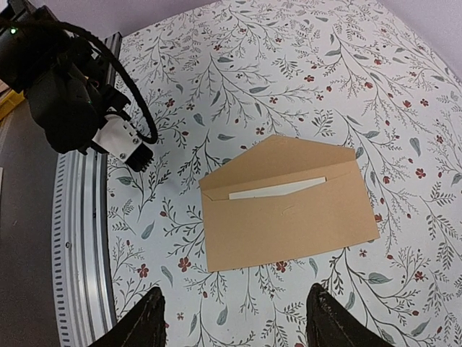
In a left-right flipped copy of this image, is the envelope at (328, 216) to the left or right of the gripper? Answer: left
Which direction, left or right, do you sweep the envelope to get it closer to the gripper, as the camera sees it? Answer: left
